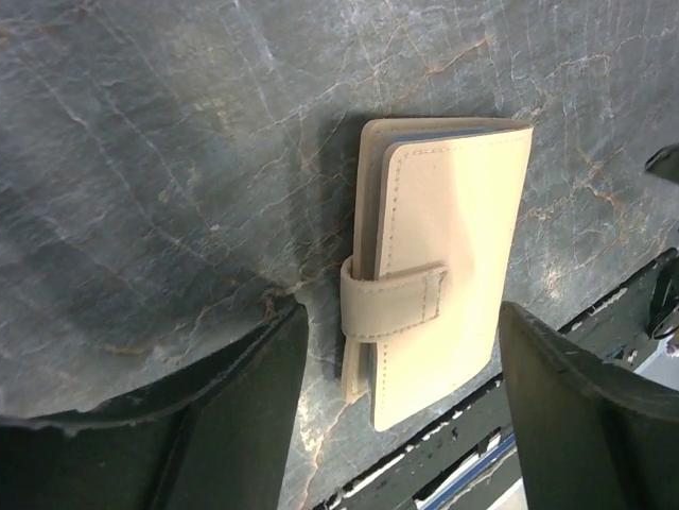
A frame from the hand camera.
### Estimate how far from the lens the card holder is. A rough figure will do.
0.14 m

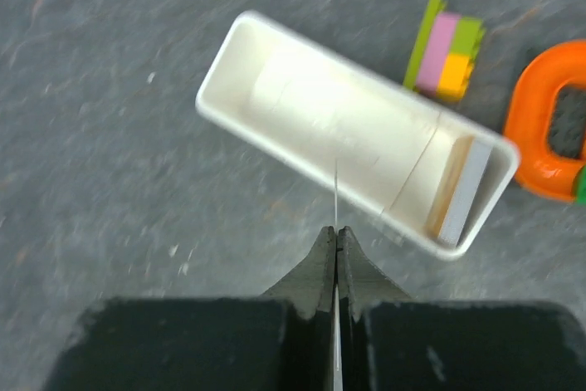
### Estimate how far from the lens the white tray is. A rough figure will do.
0.37 m

